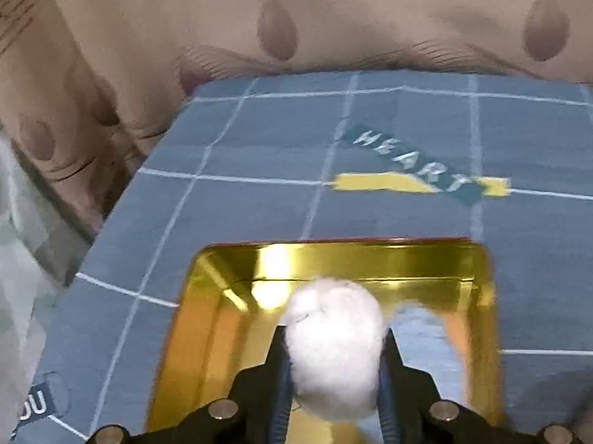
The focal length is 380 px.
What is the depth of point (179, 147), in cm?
36.8
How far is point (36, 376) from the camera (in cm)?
23.1
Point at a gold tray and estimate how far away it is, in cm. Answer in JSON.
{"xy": [216, 304], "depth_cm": 24.2}
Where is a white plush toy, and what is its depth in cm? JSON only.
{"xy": [333, 344], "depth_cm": 10.8}
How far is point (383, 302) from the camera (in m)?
0.234
